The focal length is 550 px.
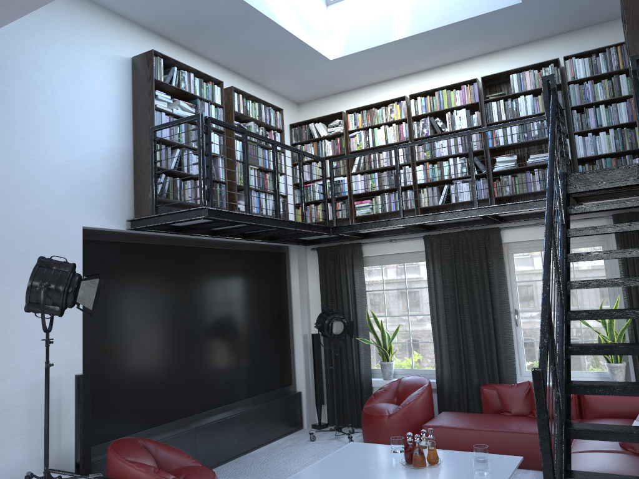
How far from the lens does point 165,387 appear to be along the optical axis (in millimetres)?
5441

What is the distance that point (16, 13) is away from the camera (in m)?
3.93

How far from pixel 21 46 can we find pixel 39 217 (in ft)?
4.54

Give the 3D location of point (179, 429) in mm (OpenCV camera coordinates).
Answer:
(-1400, 2120, 5526)

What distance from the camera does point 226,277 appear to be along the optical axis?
6446 millimetres

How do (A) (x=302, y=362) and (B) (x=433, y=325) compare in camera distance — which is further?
(A) (x=302, y=362)

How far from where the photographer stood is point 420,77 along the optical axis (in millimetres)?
7196

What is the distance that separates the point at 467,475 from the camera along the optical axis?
4.36 metres

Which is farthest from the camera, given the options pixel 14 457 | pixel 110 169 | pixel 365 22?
pixel 365 22

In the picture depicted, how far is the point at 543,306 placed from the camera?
2703 millimetres

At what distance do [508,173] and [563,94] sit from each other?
104 cm

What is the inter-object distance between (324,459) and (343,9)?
4.99 meters

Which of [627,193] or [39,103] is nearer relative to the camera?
[39,103]

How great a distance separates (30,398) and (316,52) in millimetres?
4544

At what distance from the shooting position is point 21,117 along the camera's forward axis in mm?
4364

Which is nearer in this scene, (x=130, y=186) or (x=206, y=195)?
(x=206, y=195)

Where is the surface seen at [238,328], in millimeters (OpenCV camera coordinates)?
(-952, 1309, 6517)

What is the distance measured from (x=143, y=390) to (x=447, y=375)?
346cm

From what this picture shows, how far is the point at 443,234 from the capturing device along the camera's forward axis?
6.75 metres

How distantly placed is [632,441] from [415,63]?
5.30 metres

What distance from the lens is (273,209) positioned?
6.76 meters

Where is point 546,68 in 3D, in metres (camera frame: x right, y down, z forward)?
(2.54, -1.66, 6.17)

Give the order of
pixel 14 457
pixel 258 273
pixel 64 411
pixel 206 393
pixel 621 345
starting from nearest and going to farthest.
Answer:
1. pixel 621 345
2. pixel 14 457
3. pixel 64 411
4. pixel 206 393
5. pixel 258 273
